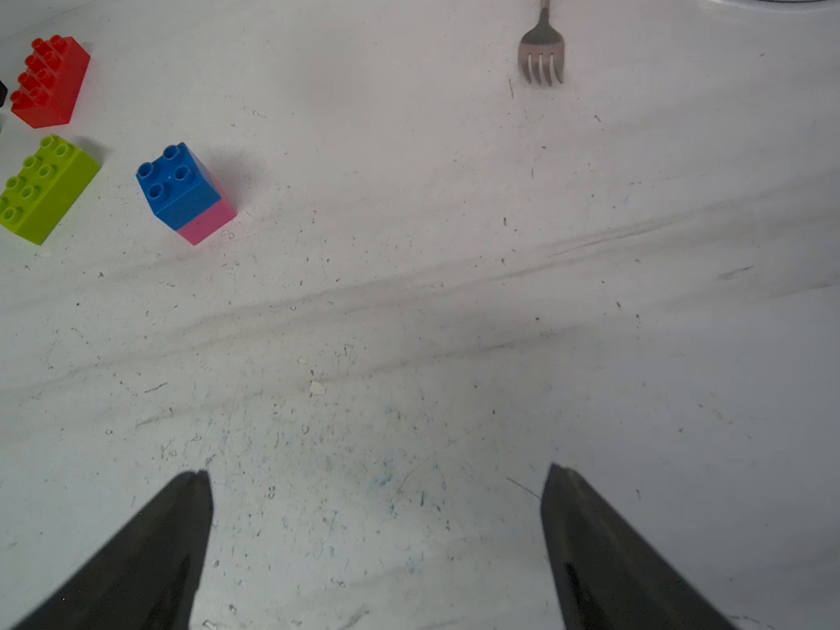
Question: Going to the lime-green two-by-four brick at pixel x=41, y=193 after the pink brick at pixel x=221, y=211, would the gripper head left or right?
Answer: left

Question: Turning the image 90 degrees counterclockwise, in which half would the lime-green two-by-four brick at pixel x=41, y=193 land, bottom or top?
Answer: bottom

